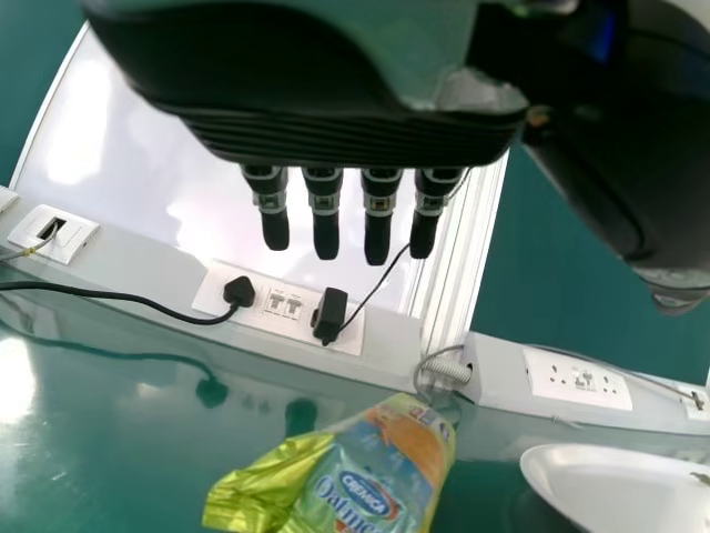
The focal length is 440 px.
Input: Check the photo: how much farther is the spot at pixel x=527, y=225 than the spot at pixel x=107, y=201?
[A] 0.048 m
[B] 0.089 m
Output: B
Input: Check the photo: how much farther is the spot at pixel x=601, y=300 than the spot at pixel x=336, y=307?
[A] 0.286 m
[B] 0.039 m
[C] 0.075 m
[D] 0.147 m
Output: D
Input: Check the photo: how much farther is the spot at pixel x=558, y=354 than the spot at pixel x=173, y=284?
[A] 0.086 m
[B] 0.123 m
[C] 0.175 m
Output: A
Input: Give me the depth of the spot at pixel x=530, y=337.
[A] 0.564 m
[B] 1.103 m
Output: A
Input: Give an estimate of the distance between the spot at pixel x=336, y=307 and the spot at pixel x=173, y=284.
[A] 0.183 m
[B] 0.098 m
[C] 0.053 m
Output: A
